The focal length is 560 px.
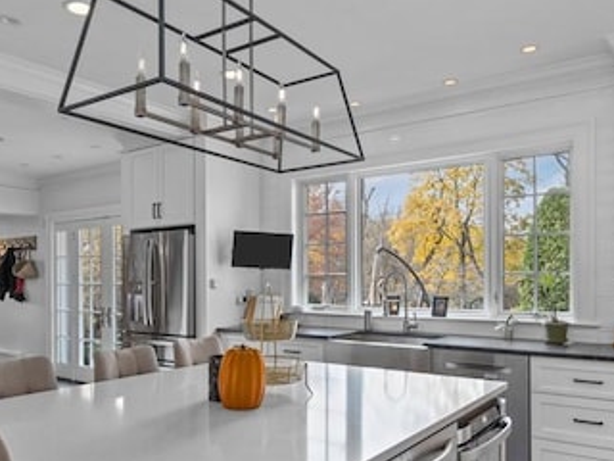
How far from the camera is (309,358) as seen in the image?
426 cm

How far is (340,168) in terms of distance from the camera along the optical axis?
5078 millimetres

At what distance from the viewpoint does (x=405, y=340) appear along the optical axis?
13.4 ft

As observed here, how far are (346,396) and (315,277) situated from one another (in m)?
3.20

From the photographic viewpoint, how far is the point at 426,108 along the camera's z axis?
4.73 m

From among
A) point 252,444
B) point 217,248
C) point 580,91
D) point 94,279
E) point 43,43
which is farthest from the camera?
point 94,279

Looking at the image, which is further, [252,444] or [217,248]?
[217,248]

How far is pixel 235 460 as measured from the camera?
129 centimetres

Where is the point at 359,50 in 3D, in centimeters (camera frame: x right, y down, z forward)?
(32, -111, 375)

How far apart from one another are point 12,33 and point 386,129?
2.89 m

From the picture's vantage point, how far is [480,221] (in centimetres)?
453

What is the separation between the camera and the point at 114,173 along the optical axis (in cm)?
680

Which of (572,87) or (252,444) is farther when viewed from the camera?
(572,87)

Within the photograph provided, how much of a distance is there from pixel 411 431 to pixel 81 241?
653 cm

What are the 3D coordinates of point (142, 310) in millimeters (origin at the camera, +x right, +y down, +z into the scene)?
(-1534, 749, 5050)

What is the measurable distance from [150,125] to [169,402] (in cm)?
346

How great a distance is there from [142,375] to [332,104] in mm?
3092

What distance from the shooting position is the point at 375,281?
491 cm

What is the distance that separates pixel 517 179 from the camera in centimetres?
442

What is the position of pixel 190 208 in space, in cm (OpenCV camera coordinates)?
(-103, -18, 491)

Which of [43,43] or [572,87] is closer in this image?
[43,43]

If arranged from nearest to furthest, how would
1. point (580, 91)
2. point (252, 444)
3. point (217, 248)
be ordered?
point (252, 444)
point (580, 91)
point (217, 248)

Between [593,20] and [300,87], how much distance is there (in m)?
1.91
